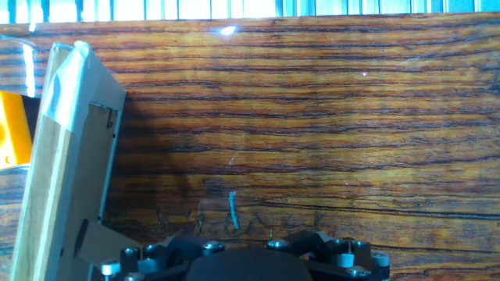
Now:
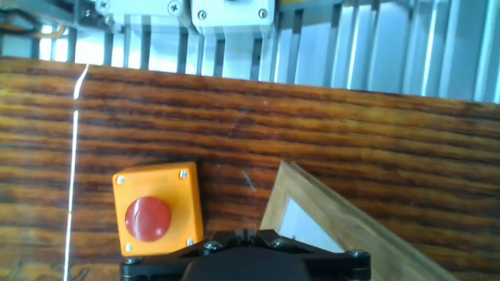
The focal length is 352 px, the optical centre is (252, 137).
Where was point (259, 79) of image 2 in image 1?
[84, 20]
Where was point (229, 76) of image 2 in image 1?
[56, 20]
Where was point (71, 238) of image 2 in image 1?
out of view
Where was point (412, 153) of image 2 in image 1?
[230, 69]
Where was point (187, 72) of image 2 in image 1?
[18, 22]
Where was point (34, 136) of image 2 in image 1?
out of view
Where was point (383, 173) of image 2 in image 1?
[208, 91]
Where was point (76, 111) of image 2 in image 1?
out of view
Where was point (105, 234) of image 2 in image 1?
out of view
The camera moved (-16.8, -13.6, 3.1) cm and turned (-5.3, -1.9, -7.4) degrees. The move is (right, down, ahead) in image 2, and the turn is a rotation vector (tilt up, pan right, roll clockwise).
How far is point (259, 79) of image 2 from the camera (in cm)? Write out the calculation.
Match in image 1: (84, 20)
Lens distortion: small
With the camera's turn undone = (84, 20) rotated by (5.3, 1.9, 7.4) degrees = (111, -36)
Shift in x = 111 - 259 = -148 px
Pixels from centre = 111 - 252 = -141 px
Depth = (focal length * move right - pixels from centre * move ahead) / shift = (352 * (-16.8) - (-141) * 3.1) / (-148) = (-5913.6 - (-437.1)) / (-148) = -5476.5 / (-148) = 37.0 cm
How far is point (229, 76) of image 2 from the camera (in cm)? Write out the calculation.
Match in image 1: (56, 20)
Lens distortion: small
With the camera's turn undone = (56, 20) rotated by (5.3, 1.9, 7.4) degrees = (83, -39)
Shift in x = 83 - 229 = -146 px
Pixels from centre = 83 - 252 = -169 px
Depth = (focal length * move right - pixels from centre * move ahead) / shift = (352 * (-16.8) - (-169) * 3.1) / (-146) = (-5913.6 - (-523.9)) / (-146) = -5389.7 / (-146) = 36.9 cm
